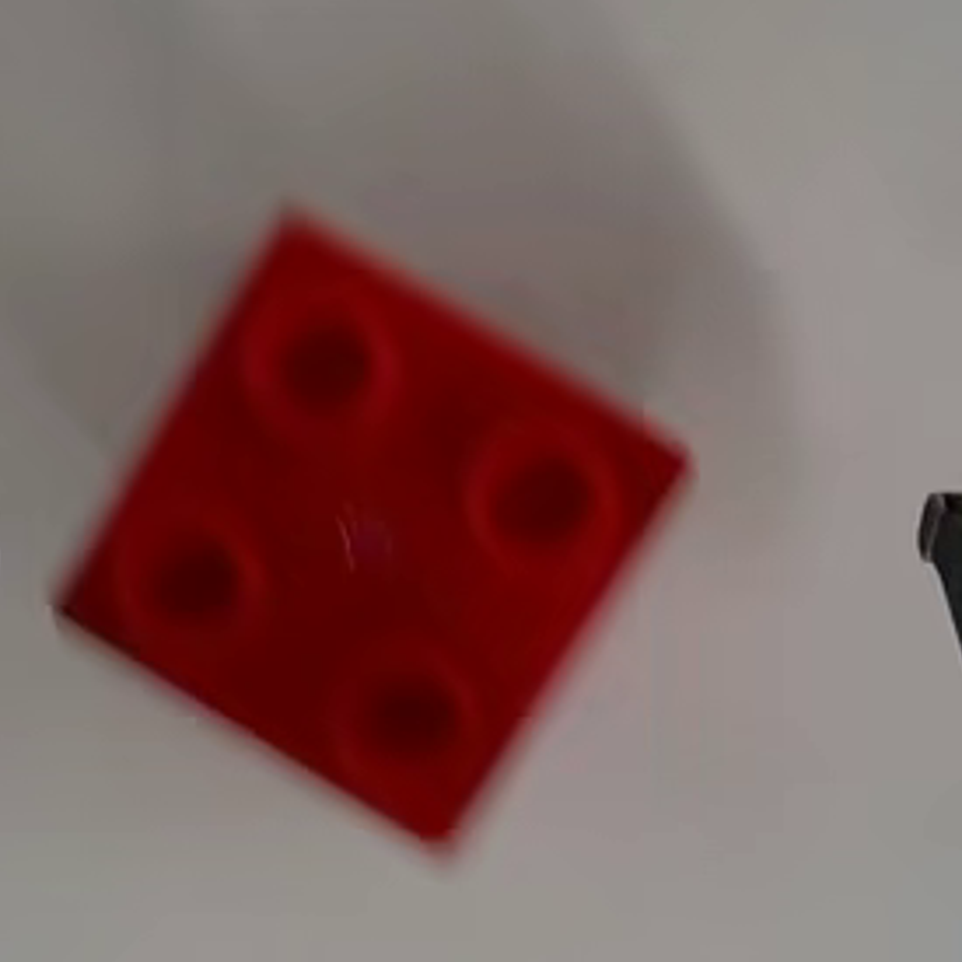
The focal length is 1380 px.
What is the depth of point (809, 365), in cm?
12.8
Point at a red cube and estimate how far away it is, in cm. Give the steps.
Pixel: (376, 515)
Opposite edges: (245, 726), (492, 331)
Size in the image = √((492 - 245)² + (726 - 331)²) = 466 px
Real size ≈ 3.5 cm
Distance from the camera = focal length × real size / size in the image = 1380 × 3.5 / 466 = 10.4 cm
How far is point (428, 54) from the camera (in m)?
0.132
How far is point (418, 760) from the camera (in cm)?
10.3
